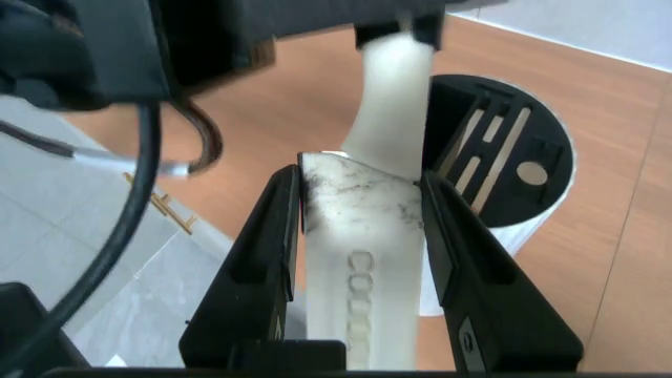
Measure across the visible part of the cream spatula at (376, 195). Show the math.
Actual size: about 3.9 cm
Edges: (306, 192), (421, 197)
Size in the image = sqrt((421 - 306)^2 + (197 - 192)^2) = 115 px
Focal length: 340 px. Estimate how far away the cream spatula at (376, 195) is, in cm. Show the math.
Distance = focal length * actual size / size in the image = 340 * 3.9 / 115 = 11.5 cm
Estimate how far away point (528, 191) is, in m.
0.215
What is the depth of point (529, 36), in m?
0.639
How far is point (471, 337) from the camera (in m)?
0.078
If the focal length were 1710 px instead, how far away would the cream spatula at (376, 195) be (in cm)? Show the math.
Distance = focal length * actual size / size in the image = 1710 * 3.9 / 115 = 58.0 cm
